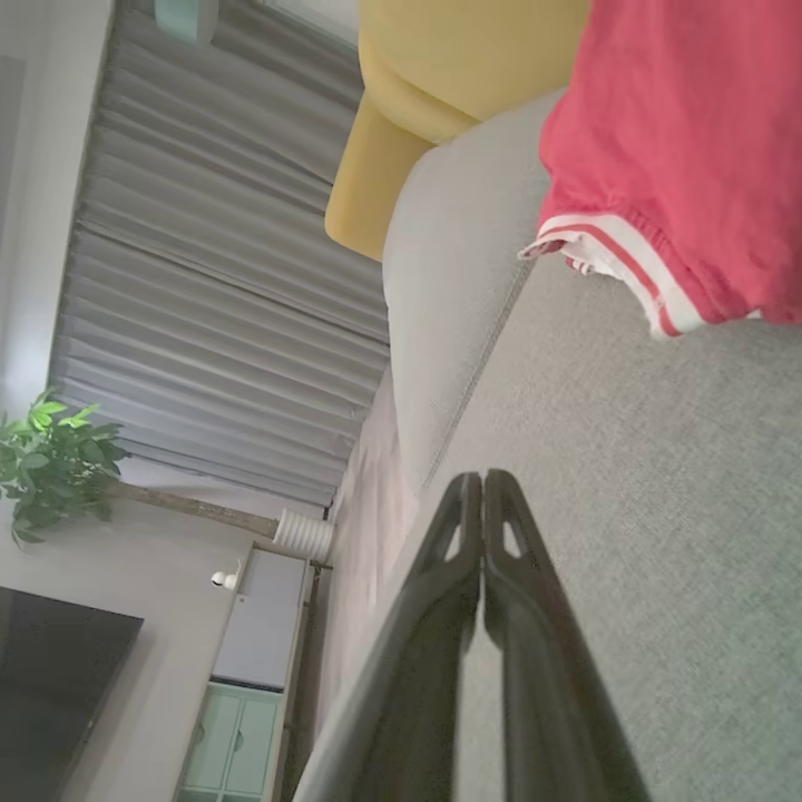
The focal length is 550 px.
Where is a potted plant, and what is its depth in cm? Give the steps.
Pixel: (54, 455)
Edge pixels: (33, 404), (71, 519)
Apparent size = √((71 − 33)² + (519 − 404)²) = 121 px
Real size ≈ 67.9 cm
Depth = focal length × real size / apparent size = 550 × 67.9 / 121 = 308.6 cm
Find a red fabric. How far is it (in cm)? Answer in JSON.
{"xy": [696, 135], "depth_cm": 16.5}
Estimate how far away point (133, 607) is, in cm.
280.0
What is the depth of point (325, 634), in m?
2.79
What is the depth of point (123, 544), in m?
3.13
